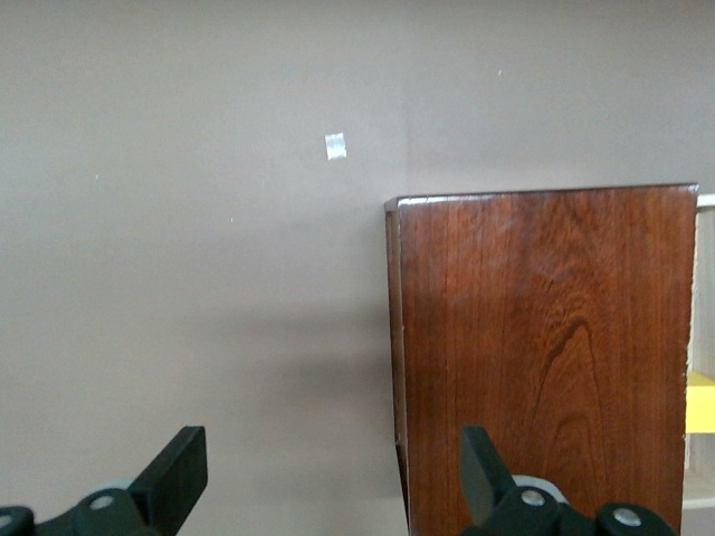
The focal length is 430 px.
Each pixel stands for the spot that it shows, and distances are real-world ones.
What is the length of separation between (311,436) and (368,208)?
326 millimetres

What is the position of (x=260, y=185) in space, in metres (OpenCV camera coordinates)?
(-0.130, -0.113, 0.560)

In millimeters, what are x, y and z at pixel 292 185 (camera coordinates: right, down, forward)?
(-89, -113, 561)

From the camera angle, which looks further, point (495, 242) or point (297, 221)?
point (297, 221)

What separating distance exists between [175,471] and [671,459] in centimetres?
45.0

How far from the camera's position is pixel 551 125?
55.5cm

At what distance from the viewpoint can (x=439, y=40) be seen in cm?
53.9

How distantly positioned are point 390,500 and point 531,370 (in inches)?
14.10

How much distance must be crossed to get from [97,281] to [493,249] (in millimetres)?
509

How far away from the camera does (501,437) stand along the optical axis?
1.277 ft

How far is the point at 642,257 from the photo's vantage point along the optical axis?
1.216 feet

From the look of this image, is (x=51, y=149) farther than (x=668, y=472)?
Yes

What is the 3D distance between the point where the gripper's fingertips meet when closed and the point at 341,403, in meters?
0.45

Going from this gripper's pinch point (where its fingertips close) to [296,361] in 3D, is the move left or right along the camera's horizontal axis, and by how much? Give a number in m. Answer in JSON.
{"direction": "left", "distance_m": 0.078}

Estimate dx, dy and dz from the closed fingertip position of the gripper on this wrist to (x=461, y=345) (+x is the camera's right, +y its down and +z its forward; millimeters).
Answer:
(98, 1, 213)

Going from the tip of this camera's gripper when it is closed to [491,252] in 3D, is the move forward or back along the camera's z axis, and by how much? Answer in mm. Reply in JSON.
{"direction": "forward", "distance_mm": 202}

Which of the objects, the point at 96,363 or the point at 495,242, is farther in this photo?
the point at 96,363

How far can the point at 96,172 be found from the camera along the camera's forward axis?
0.56 meters

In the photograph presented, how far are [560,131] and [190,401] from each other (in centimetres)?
61.4

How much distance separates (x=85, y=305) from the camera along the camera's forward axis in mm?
578

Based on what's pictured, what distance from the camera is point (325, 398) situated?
600 millimetres

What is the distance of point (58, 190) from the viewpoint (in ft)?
1.83

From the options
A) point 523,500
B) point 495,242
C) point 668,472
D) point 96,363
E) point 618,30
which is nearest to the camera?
point 523,500

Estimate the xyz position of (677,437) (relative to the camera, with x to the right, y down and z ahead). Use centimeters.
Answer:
(29.0, 15.0, 39.3)

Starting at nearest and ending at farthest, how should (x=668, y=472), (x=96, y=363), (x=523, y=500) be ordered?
(x=523, y=500), (x=668, y=472), (x=96, y=363)

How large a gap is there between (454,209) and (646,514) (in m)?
0.29

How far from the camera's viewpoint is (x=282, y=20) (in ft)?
1.75
